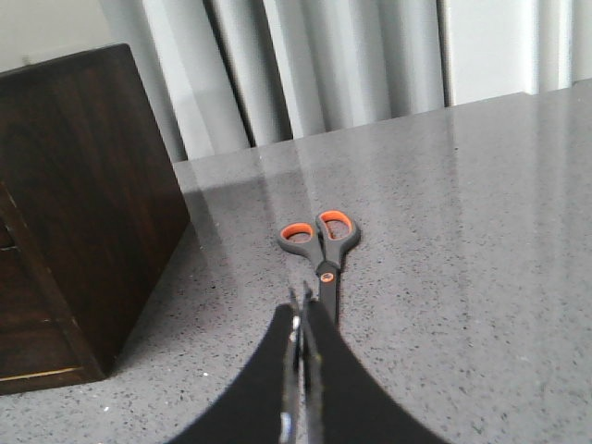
Query: How much distance lies between the surface at (357, 263) and the surface at (91, 124), point to point? Answer in centimetres.
Result: 24.4cm
Query: For the log: distance between the surface at (40, 373) and the surface at (31, 219)? Answer in centimetres.
Result: 12.0cm
Query: Length of the straight line joining the surface at (46, 80) and the surface at (527, 29)? Answer in centimetres.
Result: 66.3cm
Query: In this picture, how far from the camera is the surface at (40, 373)? Answer in centimetres.
Result: 32.3cm
Query: Which is further off, the surface at (31, 219) or the surface at (312, 266)?
Result: The surface at (312, 266)
Query: Depth-wise, which is further back, the surface at (527, 29) or the surface at (91, 124)?
Result: The surface at (527, 29)
